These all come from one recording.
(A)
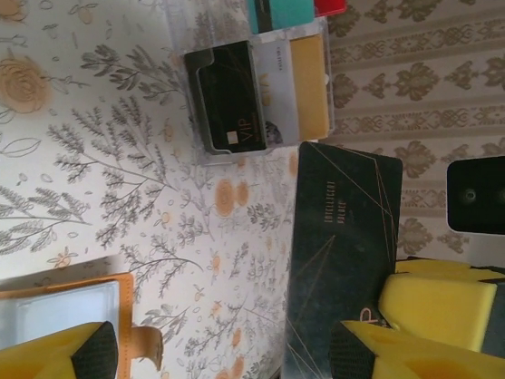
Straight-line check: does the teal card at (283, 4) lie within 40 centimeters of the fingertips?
yes
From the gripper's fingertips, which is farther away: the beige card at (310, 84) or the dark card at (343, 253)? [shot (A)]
the beige card
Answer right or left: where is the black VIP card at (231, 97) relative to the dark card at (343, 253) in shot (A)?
left
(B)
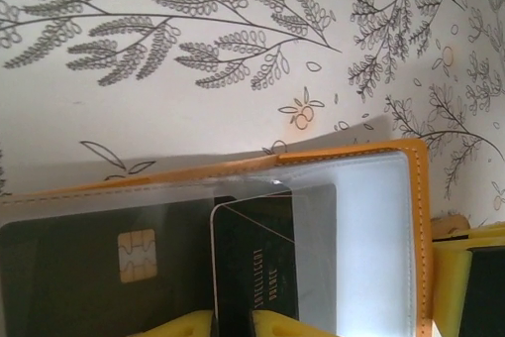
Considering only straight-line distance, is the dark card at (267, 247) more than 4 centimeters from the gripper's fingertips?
no
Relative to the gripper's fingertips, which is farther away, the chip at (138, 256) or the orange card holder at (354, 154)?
the orange card holder
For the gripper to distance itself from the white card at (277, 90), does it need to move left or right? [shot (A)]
left
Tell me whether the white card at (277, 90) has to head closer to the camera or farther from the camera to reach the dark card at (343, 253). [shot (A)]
closer
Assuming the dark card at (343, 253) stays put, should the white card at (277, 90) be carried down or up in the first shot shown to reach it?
down
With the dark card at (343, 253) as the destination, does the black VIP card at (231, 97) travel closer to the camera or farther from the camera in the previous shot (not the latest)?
closer
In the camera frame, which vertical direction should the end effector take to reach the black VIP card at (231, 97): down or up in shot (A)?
up
